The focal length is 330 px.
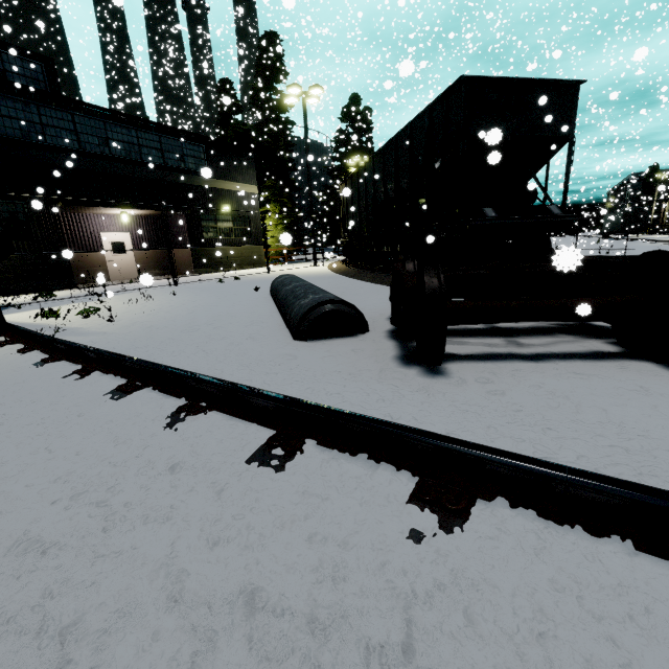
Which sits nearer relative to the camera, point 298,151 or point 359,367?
point 359,367

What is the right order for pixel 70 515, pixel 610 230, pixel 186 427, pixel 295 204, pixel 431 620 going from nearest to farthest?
1. pixel 431 620
2. pixel 70 515
3. pixel 186 427
4. pixel 295 204
5. pixel 610 230

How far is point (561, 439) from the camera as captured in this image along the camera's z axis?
1.84 meters

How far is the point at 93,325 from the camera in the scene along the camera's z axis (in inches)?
246

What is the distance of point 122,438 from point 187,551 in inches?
44.6

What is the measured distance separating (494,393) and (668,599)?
165cm

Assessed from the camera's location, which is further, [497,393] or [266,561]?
[497,393]

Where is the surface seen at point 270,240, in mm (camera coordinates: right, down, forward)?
(-5255, -7648, 27344)

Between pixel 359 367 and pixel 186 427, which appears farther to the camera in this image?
pixel 359 367

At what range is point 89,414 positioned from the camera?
2344mm

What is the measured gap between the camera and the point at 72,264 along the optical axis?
641 inches

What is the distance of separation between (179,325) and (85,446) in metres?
4.12

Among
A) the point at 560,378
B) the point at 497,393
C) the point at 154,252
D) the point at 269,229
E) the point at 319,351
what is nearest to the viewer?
the point at 497,393

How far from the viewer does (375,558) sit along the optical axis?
117cm

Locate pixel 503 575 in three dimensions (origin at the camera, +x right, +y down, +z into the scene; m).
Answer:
(0.55, 0.78, 1.08)

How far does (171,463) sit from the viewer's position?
1760mm

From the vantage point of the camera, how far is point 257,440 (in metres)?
1.91

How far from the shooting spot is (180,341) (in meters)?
4.71

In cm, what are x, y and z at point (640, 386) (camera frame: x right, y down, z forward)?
(235, 40, 257)

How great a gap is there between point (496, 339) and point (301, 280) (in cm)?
436

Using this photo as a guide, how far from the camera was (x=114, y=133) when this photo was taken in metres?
15.7

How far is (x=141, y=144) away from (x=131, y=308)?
1328cm

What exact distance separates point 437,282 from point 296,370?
153 cm
